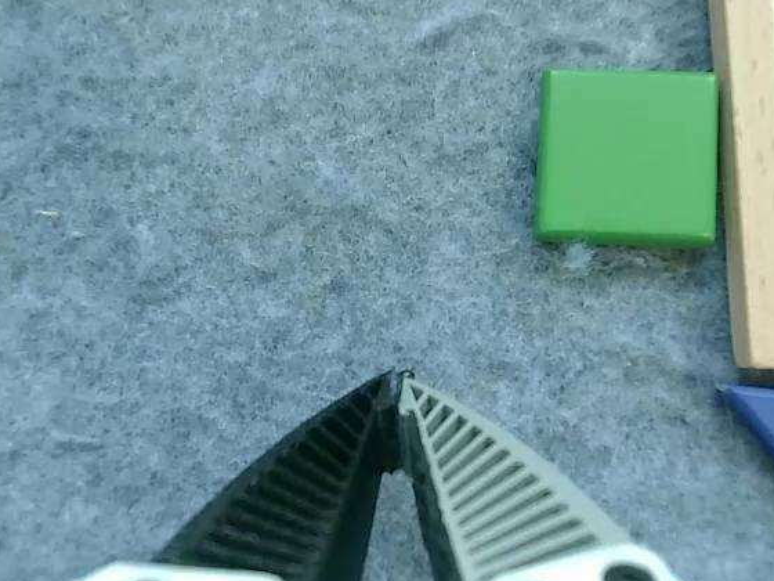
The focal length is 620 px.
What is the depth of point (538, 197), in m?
0.126
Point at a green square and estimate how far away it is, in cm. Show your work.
Pixel: (628, 154)
Edges: (539, 155), (716, 160)
Apparent span = sqrt((716 - 539)^2 + (160 - 155)^2) = 177 px
Physical span ≈ 3.4 cm
Distance = focal length * physical span / apparent span = 620 * 3.4 / 177 = 11.9 cm
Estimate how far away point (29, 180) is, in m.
0.141
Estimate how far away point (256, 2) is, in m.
0.141
